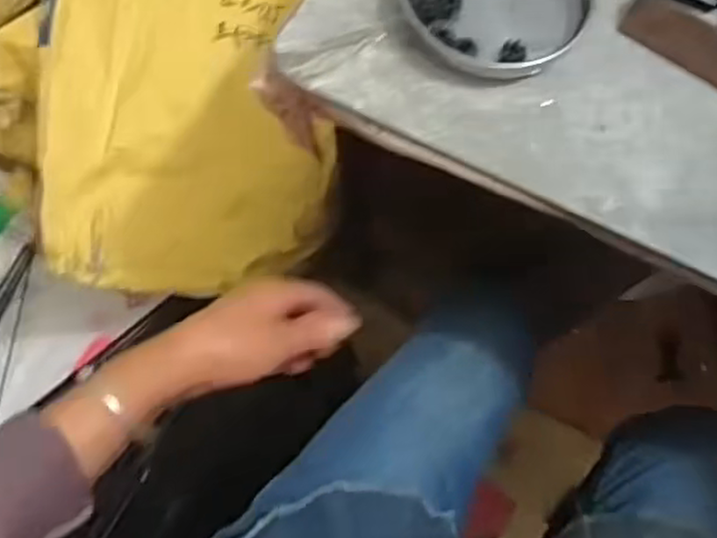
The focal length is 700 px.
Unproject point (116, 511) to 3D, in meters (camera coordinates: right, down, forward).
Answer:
(-0.305, 0.297, 0.985)

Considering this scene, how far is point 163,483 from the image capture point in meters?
1.00

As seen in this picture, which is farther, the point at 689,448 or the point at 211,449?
the point at 211,449

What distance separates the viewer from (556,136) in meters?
0.48

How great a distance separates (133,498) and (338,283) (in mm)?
389

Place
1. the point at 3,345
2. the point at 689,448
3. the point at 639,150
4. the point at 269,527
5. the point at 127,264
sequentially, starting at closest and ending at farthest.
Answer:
1. the point at 639,150
2. the point at 269,527
3. the point at 689,448
4. the point at 127,264
5. the point at 3,345

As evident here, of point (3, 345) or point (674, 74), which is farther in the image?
point (3, 345)

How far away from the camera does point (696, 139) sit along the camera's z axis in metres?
0.48

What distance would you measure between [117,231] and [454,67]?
0.62m

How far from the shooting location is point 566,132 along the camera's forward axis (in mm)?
481

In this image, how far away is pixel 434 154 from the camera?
48.1 centimetres

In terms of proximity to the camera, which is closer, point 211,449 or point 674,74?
point 674,74

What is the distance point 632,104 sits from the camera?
0.48 meters

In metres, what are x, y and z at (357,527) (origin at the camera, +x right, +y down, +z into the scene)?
(0.002, 0.189, 0.574)

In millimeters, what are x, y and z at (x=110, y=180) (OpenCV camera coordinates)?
(-331, -125, 961)

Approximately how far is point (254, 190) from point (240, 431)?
328 mm

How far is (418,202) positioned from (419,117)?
0.50 m

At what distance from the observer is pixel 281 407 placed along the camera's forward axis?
1.03 m

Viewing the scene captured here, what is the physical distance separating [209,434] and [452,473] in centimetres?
47.2

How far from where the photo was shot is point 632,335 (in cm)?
122.9

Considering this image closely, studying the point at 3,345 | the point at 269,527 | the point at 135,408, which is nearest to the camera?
the point at 135,408

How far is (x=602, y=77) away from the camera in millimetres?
481

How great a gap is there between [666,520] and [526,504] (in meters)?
0.67
